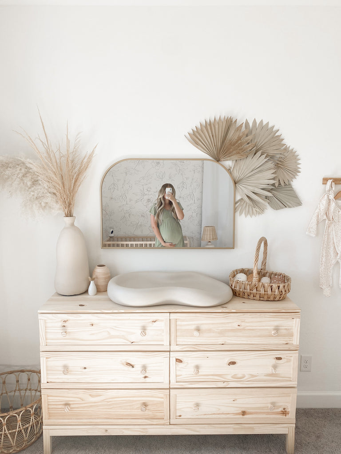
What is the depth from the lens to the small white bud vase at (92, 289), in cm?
196.4
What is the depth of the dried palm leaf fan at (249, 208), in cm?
212.7
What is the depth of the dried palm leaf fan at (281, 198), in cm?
211.5
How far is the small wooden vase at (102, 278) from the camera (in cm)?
203.1
